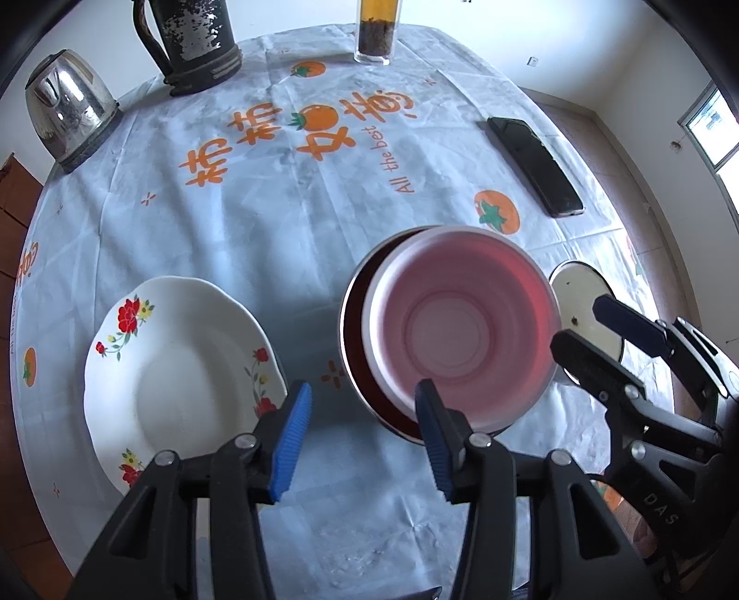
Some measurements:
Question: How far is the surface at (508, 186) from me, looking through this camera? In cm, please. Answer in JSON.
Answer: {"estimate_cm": 25.4}

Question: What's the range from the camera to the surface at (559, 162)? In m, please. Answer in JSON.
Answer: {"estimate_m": 0.280}

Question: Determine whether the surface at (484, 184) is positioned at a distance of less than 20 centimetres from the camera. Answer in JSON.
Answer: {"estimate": false}

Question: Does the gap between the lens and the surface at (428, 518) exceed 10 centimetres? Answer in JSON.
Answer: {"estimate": true}

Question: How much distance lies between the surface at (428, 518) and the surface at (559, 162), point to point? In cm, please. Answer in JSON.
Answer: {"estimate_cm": 44.8}

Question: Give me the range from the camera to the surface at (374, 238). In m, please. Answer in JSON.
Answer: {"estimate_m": 0.225}

